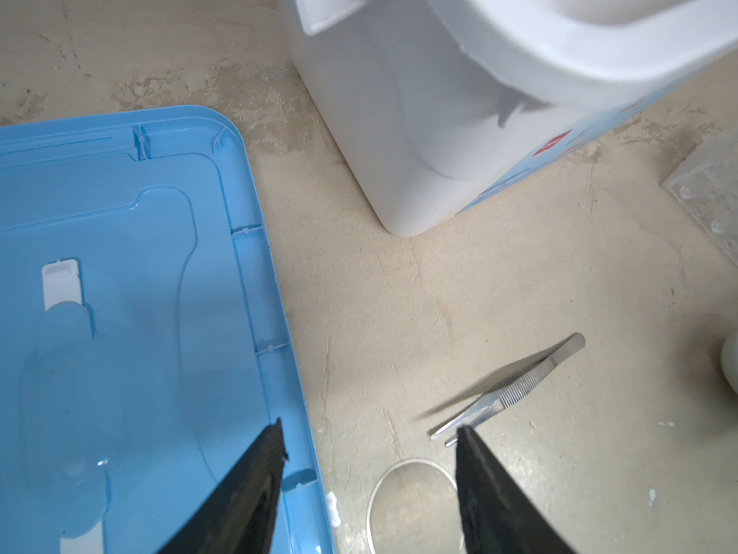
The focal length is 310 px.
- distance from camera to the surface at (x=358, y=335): 21.4 cm
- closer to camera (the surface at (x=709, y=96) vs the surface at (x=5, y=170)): The surface at (x=5, y=170)
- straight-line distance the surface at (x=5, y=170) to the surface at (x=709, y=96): 62.7 cm
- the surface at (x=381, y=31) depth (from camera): 11.2 cm
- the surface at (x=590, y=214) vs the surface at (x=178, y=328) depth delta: 7.5 cm
